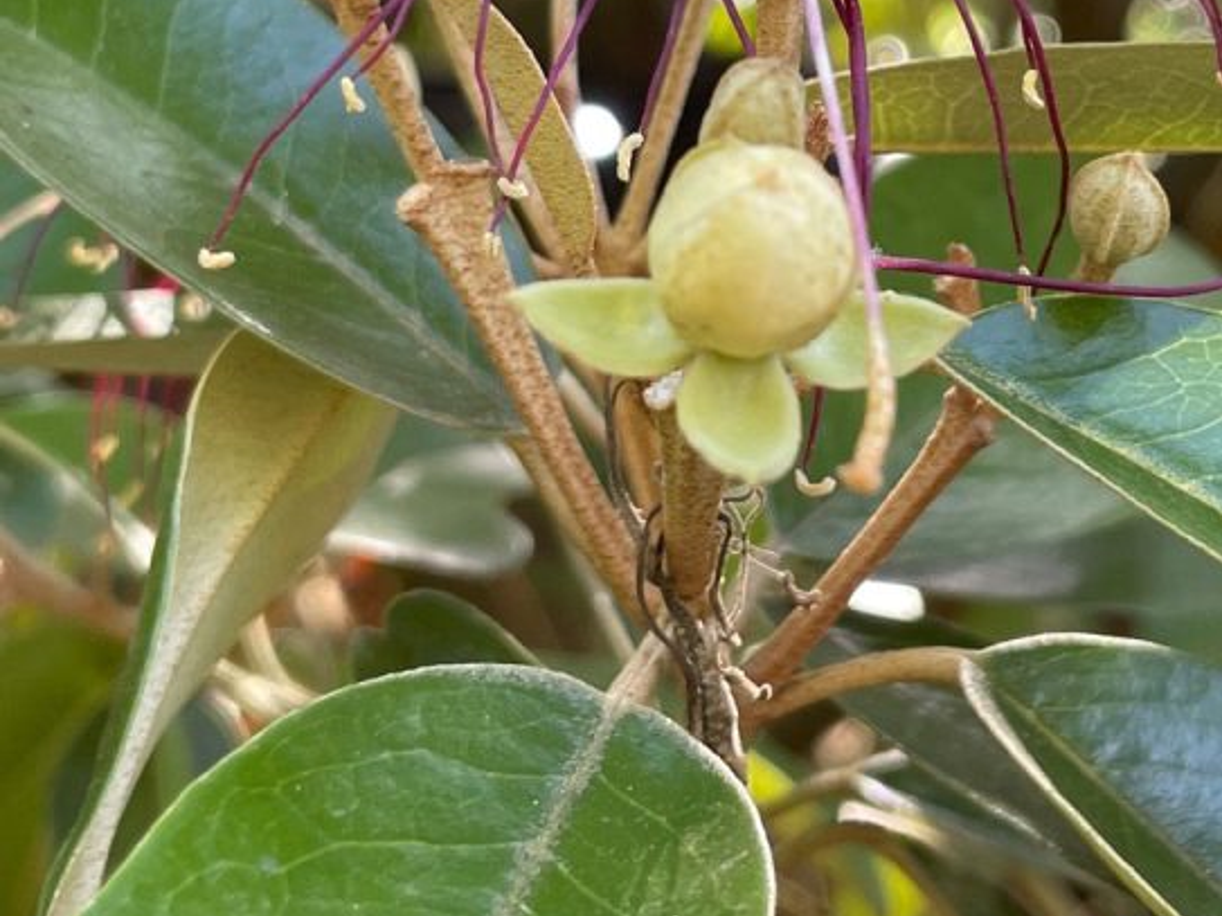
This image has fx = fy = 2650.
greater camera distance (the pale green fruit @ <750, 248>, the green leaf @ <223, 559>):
green leaf
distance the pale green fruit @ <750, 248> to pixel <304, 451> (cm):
4.7
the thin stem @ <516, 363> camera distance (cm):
15.1
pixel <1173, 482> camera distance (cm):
14.8
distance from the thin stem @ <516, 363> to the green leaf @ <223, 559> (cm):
2.0
